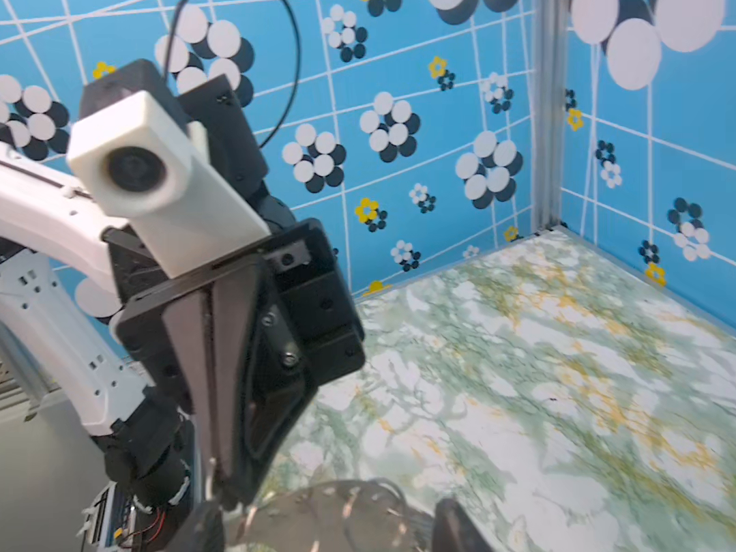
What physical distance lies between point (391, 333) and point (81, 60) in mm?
597

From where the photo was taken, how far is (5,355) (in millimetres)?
712

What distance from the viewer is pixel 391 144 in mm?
813

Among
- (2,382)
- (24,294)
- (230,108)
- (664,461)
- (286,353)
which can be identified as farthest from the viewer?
(2,382)

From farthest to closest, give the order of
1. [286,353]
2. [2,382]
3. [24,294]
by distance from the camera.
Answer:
[2,382] → [24,294] → [286,353]

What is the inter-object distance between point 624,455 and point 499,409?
13.5cm

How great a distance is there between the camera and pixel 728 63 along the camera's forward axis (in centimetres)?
58.4

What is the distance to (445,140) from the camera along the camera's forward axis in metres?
0.844

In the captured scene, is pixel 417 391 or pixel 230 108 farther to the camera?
pixel 417 391

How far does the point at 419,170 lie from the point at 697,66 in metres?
0.404

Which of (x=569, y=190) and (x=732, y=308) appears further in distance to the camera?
(x=569, y=190)

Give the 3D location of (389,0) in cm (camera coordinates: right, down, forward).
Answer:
(3.2, -40.3, 70.9)

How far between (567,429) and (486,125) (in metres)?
0.516

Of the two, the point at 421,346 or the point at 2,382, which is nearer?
the point at 421,346

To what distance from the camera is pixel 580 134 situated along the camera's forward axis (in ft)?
2.750

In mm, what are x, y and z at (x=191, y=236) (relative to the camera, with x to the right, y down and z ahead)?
(-78, -17, 197)

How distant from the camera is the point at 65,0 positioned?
0.570 m

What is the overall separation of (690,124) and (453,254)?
1.402 ft

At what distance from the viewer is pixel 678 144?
0.680 m

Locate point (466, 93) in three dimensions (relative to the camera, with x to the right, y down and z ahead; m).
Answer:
(0.170, -0.302, 0.818)

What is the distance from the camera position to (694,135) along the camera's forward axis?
25.67 inches

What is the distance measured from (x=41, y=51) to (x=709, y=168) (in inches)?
35.99

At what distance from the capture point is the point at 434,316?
773mm
